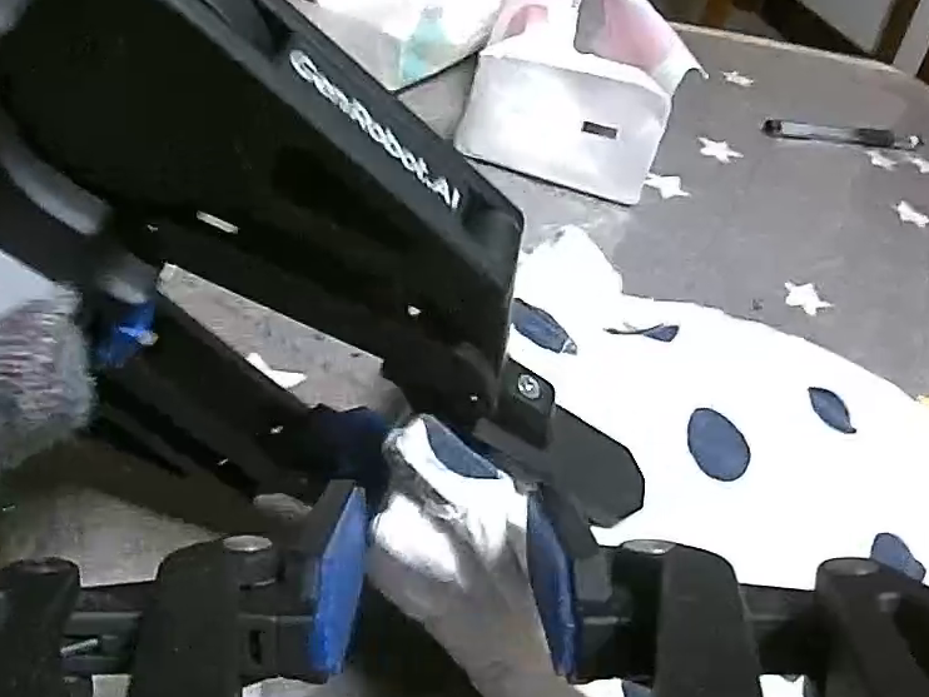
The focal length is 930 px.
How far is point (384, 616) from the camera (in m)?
0.226
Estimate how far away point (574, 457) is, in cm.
19.4
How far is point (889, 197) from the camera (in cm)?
50.6
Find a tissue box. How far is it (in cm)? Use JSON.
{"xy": [579, 69], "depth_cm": 38.3}
